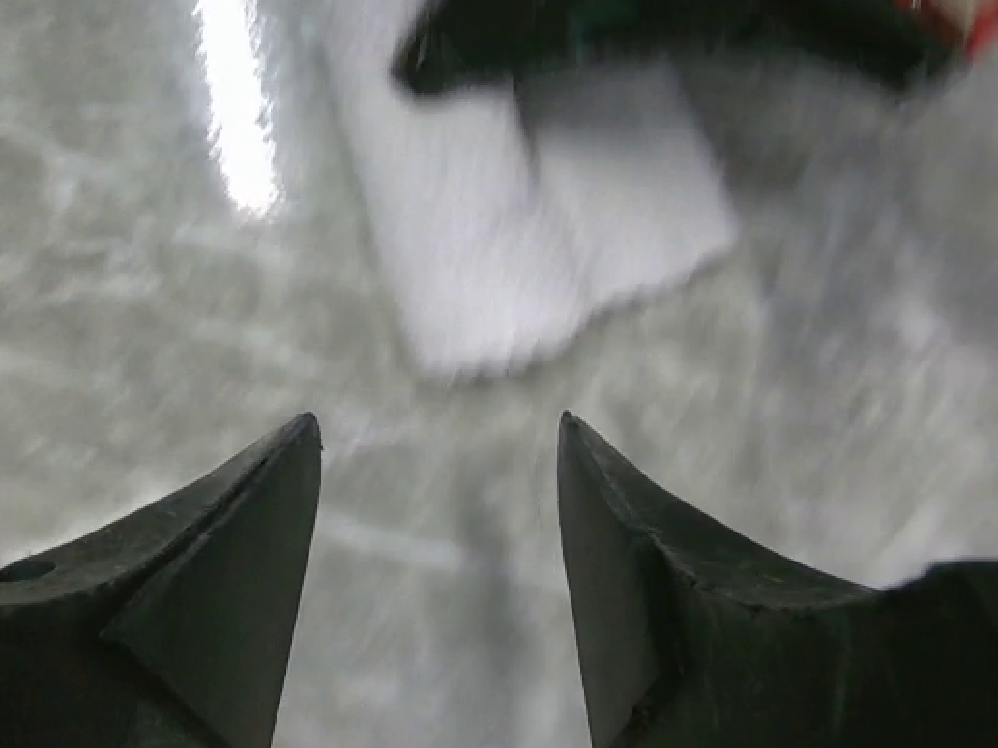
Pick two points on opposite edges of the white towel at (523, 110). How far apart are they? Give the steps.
Actual size ≈ 9.5 cm
Opposite edges: (357, 166), (665, 63)
Size in the image = sqrt((665 - 357)^2 + (166 - 63)^2) = 325 px
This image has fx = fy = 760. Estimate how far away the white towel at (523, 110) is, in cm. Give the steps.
Depth = focal length * actual size / size in the image = 760 * 9.5 / 325 = 22.2 cm
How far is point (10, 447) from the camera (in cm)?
24.6
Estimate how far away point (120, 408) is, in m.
0.245
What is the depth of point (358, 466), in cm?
24.7
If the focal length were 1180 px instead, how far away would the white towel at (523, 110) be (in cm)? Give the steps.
Depth = focal length * actual size / size in the image = 1180 * 9.5 / 325 = 34.5 cm
